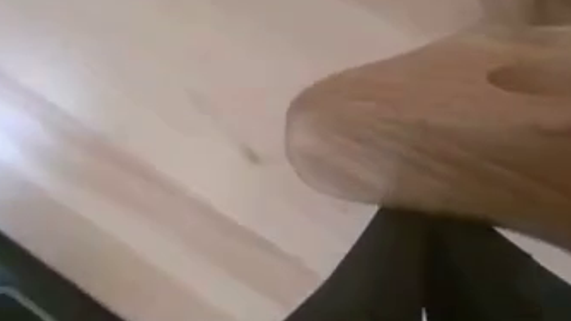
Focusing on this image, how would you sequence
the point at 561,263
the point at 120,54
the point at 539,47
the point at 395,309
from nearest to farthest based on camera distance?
1. the point at 395,309
2. the point at 539,47
3. the point at 561,263
4. the point at 120,54

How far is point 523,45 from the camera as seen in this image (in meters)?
0.119

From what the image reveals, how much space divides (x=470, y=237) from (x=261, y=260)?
0.137 meters

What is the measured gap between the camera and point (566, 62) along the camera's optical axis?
11.2 cm

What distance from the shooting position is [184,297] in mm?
238

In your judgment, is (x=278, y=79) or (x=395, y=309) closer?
(x=395, y=309)

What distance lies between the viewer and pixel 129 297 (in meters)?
0.257

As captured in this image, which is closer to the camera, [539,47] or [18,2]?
[539,47]

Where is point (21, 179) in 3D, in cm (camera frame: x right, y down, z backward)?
(-11.2, 0.7, -26.1)

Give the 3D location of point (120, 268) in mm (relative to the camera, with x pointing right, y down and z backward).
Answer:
(-68, 45, -253)

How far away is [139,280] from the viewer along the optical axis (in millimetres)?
249

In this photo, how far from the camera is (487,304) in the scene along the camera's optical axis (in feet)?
0.204

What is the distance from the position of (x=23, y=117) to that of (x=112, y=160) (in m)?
0.046

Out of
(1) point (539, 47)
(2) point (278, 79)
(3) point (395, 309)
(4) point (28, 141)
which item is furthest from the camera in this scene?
(4) point (28, 141)

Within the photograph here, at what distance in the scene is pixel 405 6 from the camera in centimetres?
14.2

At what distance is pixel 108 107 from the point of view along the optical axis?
21.8 cm

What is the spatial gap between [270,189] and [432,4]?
0.282ft

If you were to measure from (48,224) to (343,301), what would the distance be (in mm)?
228

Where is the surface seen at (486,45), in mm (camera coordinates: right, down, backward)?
(47, -27, -123)

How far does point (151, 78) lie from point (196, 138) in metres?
0.026

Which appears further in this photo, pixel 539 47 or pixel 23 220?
pixel 23 220

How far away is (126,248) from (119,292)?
0.026 metres

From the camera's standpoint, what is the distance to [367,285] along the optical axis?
0.215 feet
